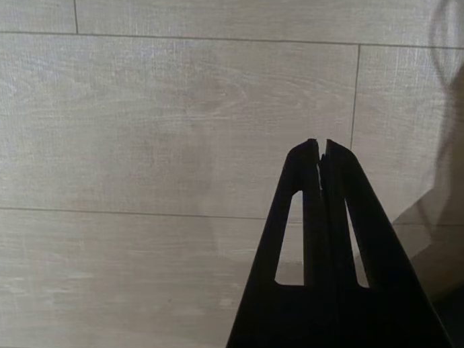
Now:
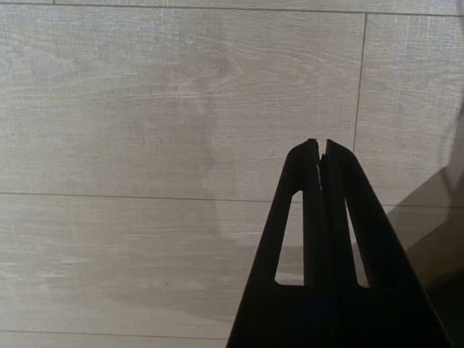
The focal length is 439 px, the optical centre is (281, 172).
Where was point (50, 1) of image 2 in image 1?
[74, 31]
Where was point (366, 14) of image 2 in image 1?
[359, 45]
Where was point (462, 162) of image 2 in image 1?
[451, 182]
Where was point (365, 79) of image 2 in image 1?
[359, 104]
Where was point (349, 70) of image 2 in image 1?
[344, 96]
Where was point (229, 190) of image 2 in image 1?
[232, 207]
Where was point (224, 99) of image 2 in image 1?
[229, 121]
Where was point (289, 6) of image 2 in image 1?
[289, 38]
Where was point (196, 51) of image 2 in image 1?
[204, 77]
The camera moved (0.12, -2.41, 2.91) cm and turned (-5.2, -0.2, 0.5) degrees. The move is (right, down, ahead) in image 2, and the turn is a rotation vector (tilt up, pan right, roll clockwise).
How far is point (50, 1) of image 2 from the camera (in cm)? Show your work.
In image 1: (74, 31)
Lens distortion: small
Without the rotation = (74, 31) rotated by (5.2, 0.2, -0.5) degrees = (67, -12)
Shift in x = 67 - 50 = 17 px
Pixels from centre = 67 - 281 = -214 px
Depth = (focal length * move right - pixels from centre * move ahead) / shift = (439 * 0.12 - (-214) * 2.91) / 17 = (52.68 - (-622.74)) / 17 = 675.42 / 17 = 39.7 cm
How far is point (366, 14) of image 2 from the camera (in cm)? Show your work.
In image 1: (359, 45)
Lens distortion: small
Without the rotation = (359, 45) rotated by (5.2, 0.2, -0.5) degrees = (362, 0)
Shift in y = 0 - 14 = -14 px
Pixels from centre = 0 - 172 = -172 px
Depth = (focal length * move down - pixels from centre * move ahead) / shift = (439 * (-2.41) - (-172) * 2.91) / (-14) = (-1057.99 - (-500.52)) / (-14) = -557.47 / (-14) = 39.8 cm
